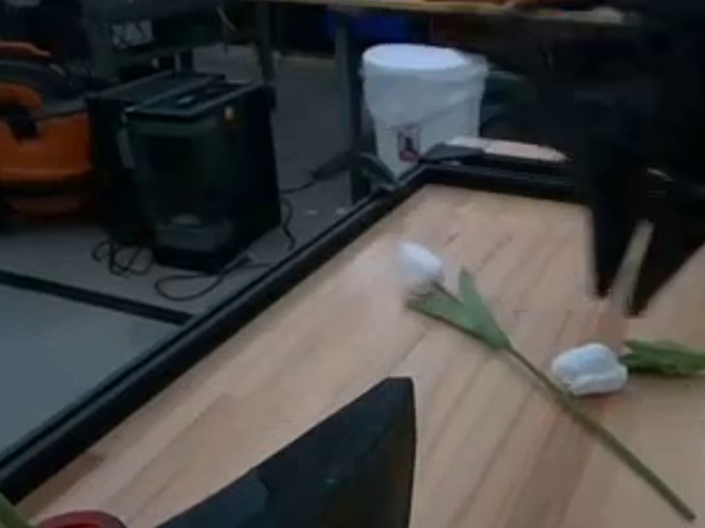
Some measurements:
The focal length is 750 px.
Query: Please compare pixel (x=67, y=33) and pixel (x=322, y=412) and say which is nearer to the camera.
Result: pixel (x=322, y=412)
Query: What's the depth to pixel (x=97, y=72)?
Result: 3.39 meters
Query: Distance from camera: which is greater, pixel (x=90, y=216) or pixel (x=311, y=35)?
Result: pixel (x=311, y=35)
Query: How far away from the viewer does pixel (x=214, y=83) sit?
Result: 2.73 meters
